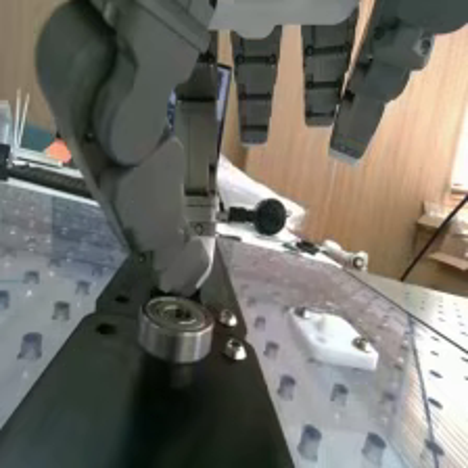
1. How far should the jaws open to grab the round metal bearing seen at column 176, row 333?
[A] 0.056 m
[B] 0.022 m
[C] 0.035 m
B
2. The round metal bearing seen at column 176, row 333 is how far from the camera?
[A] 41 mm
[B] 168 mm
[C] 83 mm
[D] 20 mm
C
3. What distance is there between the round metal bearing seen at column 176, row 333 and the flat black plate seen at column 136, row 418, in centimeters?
1.9 cm
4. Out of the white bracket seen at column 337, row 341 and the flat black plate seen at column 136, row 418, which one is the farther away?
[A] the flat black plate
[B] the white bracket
B
